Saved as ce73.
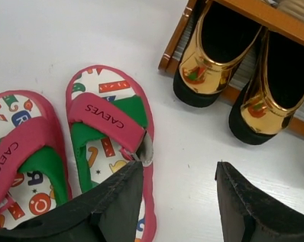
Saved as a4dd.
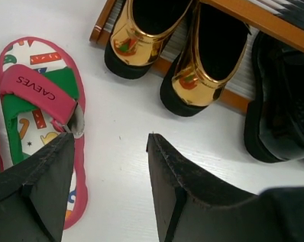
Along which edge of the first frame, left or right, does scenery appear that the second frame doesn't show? Left.
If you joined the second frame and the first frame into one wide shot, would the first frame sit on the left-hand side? Yes.
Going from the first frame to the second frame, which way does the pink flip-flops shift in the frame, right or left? Left.
